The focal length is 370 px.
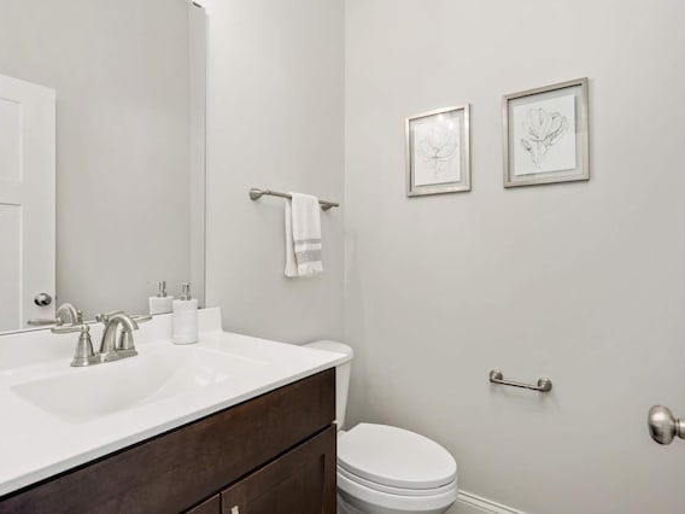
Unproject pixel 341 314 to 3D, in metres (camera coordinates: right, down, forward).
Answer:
(0.00, 0.30, 1.94)

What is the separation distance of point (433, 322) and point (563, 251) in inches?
23.5

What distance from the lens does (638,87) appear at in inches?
48.4

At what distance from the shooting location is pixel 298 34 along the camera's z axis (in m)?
1.66

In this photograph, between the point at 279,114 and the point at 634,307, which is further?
the point at 279,114

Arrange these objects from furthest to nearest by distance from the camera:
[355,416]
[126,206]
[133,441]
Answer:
1. [355,416]
2. [126,206]
3. [133,441]

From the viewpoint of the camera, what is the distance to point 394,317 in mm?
1777

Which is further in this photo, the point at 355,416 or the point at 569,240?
the point at 355,416

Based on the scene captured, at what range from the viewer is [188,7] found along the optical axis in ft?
4.13

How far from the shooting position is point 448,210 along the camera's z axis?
1621 millimetres

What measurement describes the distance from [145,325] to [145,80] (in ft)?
2.43

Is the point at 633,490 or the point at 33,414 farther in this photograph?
the point at 633,490

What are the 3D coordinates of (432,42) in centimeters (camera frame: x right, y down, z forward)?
(40, -96, 166)

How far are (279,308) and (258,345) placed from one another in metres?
0.45

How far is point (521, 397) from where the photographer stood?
4.73 feet

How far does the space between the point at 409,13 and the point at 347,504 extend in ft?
6.76

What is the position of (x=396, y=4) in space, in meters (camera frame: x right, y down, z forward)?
(0.26, -1.20, 1.76)

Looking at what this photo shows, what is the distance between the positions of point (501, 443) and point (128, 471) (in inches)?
54.9

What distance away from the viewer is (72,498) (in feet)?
1.70

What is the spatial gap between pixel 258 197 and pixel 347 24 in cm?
114

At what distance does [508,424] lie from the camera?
1.47m

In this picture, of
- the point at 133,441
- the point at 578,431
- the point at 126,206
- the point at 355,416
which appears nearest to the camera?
the point at 133,441

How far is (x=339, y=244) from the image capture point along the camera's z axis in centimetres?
192
